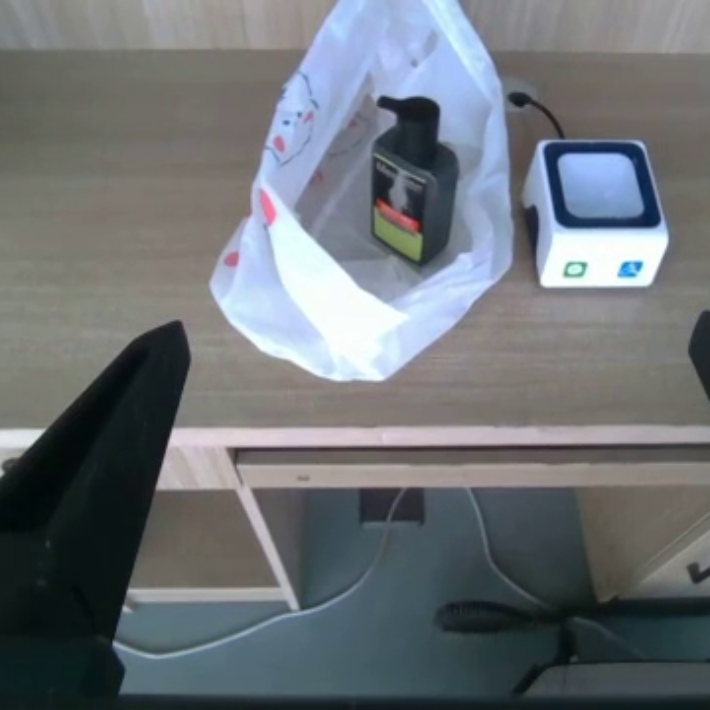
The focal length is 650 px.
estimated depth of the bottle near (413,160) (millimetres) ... 445
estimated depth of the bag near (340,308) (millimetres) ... 404
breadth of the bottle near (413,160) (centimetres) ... 6.1
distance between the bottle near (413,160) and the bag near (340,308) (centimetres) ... 12.2
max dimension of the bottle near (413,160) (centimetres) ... 12.4
